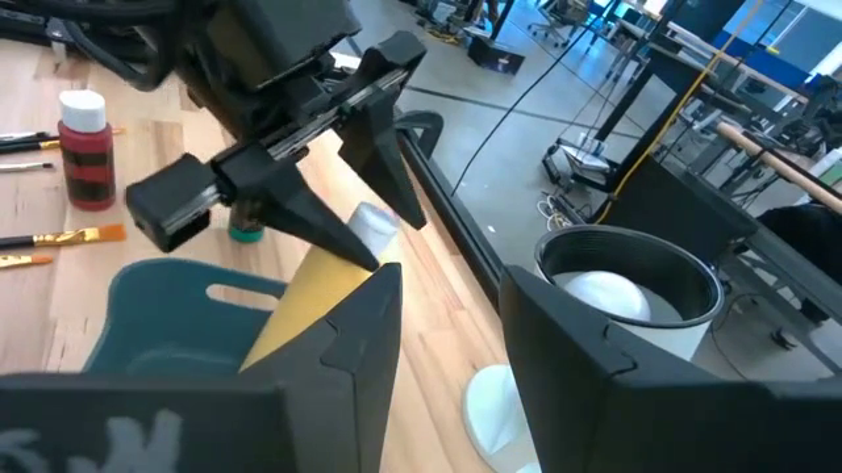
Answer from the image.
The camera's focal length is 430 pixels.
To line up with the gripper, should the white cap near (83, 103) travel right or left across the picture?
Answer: right
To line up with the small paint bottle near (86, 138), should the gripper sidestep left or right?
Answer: left
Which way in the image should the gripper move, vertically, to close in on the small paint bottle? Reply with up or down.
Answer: up
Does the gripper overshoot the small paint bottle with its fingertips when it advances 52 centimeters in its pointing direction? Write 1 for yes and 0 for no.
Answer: 1
